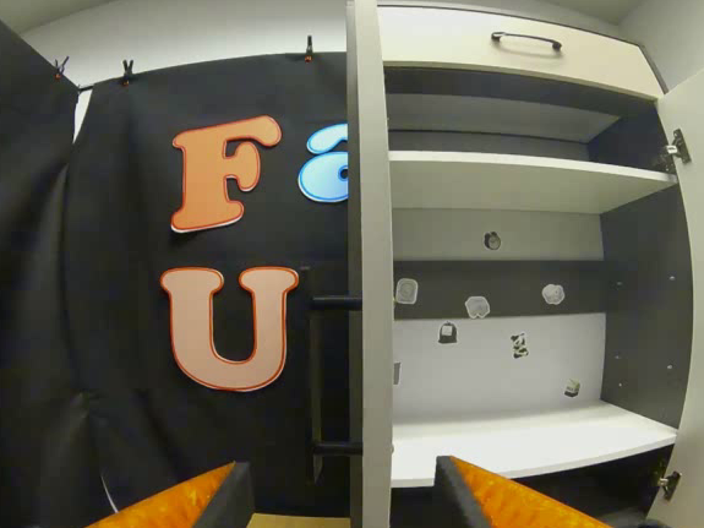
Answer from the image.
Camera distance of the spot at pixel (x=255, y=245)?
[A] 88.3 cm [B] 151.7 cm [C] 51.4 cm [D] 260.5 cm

A

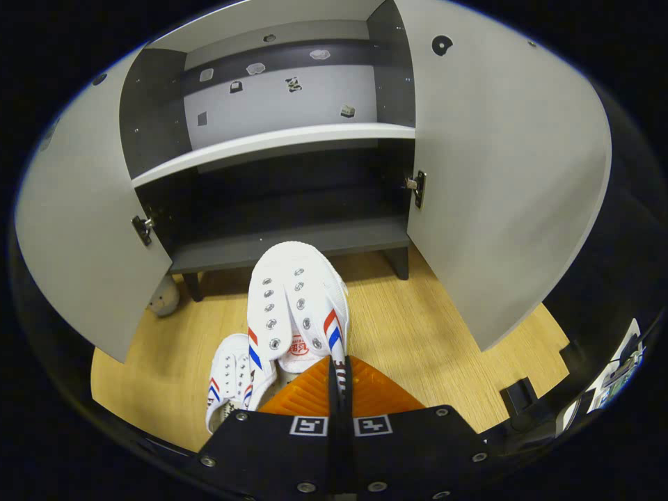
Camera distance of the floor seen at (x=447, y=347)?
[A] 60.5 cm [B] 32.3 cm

B

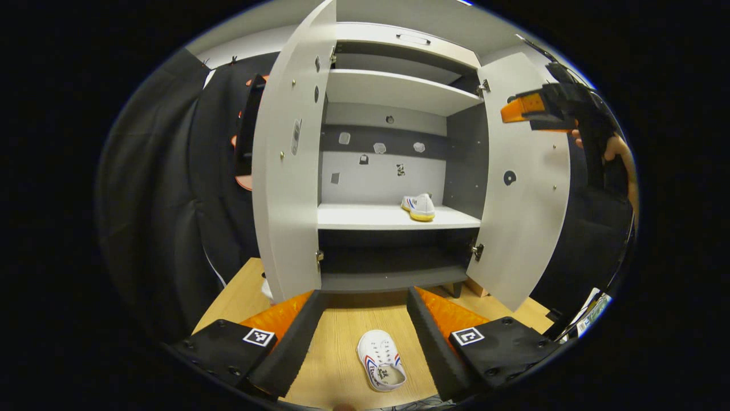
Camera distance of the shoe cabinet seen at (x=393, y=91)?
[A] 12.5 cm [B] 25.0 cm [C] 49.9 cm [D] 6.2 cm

C

